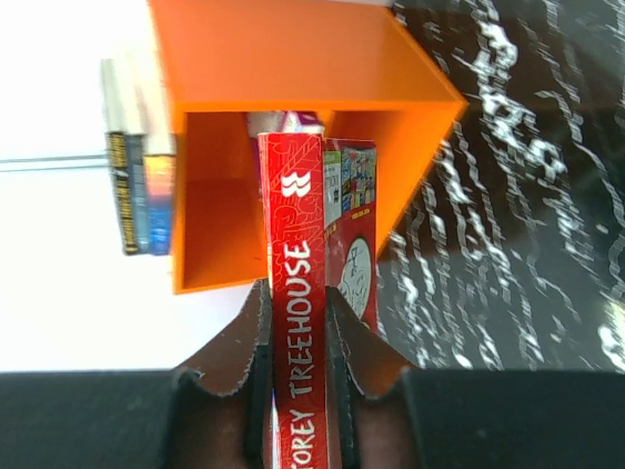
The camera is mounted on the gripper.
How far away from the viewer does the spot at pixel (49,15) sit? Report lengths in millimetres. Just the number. 551
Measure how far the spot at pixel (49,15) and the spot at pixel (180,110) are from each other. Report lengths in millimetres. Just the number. 309
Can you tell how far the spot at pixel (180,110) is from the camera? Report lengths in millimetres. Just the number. 405
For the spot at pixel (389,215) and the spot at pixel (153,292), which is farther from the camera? spot at pixel (153,292)
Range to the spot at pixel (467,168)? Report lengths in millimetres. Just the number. 540
